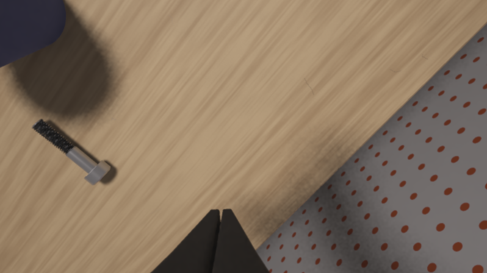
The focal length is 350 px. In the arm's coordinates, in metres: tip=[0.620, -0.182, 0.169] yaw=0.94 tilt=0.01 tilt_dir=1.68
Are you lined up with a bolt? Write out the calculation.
Bolt: at (72, 153)
Spot straight below the gripper: (237, 90)
Gap right in the image: about -0.123 m
Gap up in the image: about -0.042 m
Image right, in the arm's axes = (cos(yaw), sin(yaw)) = (cos(0.94), sin(0.94)) = (0.590, 0.808)
Image up, in the arm's axes = (-sin(yaw), cos(yaw)) = (-0.808, 0.590)
Move = gap right * image right + gap up * image up = -0.123 * (0.590, 0.808) + (-0.042) * (-0.808, 0.590) = (-0.039, -0.124) m
Goal = tip + move = (0.620, -0.182) + (-0.039, -0.124) = (0.581, -0.306) m
Length of the move = sqrt((-0.039)^2 + (-0.124)^2) = 0.130 m
Lined up (within 0.02 m)? 0.130 >= 0.02, so no
